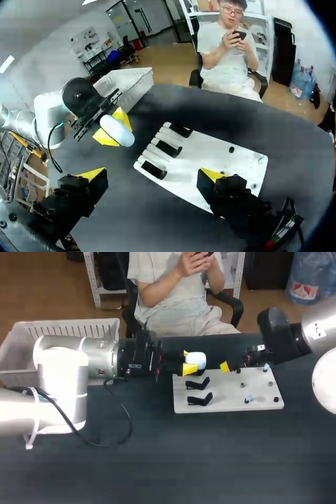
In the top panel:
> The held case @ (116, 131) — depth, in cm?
14.9 cm.
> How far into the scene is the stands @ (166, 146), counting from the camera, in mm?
284 mm.
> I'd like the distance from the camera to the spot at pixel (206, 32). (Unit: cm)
66.0 cm.
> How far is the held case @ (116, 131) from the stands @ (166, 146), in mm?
154 mm.
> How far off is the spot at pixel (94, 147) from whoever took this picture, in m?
0.389 m.
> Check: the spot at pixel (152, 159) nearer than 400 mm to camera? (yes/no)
Yes.
